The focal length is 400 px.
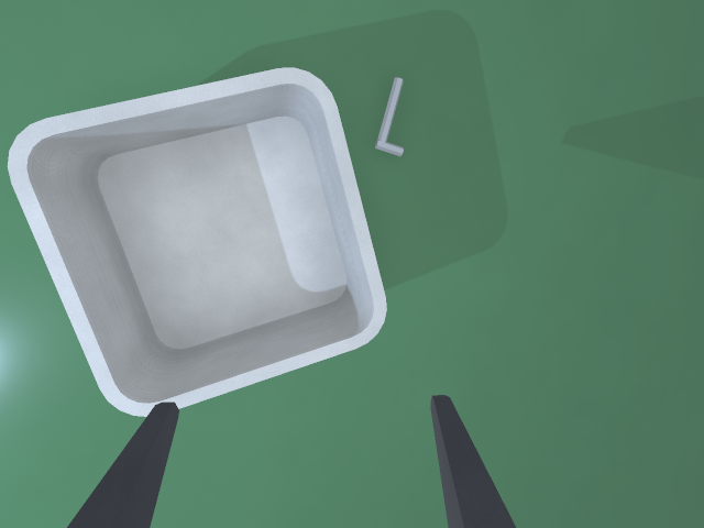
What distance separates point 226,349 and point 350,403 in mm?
108

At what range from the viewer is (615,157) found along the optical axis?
31.8cm

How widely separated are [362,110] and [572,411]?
30.4cm

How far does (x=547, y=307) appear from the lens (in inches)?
12.83

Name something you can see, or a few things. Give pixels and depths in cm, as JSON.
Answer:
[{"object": "bin", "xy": [202, 235], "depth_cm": 26.0}, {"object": "hex key", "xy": [388, 120], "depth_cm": 27.1}]

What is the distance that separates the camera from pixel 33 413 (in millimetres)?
257

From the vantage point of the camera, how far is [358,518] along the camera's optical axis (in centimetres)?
31.9

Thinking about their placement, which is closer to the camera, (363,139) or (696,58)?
(363,139)

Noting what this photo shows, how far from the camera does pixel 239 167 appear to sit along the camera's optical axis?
258 millimetres

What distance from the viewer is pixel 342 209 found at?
220 mm

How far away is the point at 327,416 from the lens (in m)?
0.300

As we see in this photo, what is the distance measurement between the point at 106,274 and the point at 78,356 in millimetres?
80

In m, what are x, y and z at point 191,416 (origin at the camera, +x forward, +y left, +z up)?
(0.279, 0.111, -0.105)

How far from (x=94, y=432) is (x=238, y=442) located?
0.093 metres

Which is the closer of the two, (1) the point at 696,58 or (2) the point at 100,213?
(2) the point at 100,213

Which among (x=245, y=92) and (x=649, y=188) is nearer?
(x=245, y=92)

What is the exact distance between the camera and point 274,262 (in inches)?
10.70

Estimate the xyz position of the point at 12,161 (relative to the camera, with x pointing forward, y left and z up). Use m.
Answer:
(0.169, 0.142, 0.043)
